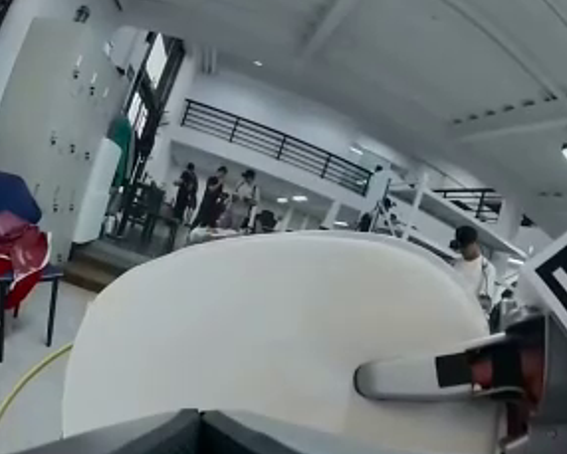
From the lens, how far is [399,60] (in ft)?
9.120

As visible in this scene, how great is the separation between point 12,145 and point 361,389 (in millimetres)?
2107

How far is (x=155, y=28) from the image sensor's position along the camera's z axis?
264.2 centimetres

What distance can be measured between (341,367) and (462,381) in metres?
0.083

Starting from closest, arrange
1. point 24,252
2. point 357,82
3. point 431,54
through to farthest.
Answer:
1. point 24,252
2. point 431,54
3. point 357,82

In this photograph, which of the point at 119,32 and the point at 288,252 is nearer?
the point at 288,252

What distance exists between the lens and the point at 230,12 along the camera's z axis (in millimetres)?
2655

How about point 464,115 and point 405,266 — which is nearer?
point 405,266

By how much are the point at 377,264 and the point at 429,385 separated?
94mm

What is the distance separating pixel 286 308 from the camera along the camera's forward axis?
8.64 inches

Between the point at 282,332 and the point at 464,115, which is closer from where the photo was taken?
the point at 282,332

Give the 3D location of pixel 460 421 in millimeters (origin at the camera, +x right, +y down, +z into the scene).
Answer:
(134, 130, 183)

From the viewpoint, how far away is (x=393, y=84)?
3223 millimetres

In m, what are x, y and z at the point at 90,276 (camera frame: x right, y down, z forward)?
(-1.587, 0.388, 2.115)

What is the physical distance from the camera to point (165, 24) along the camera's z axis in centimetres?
265.6

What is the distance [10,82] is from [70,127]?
492 millimetres

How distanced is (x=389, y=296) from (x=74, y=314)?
80.60 inches

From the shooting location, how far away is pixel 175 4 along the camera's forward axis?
2.623 meters

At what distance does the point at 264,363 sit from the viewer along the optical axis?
20.1 centimetres

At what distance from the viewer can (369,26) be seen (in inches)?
96.64

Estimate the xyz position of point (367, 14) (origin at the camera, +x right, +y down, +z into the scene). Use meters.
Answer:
(0.758, -1.728, 2.310)

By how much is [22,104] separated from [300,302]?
2.078 meters

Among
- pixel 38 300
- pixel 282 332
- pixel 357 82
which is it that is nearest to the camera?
pixel 282 332
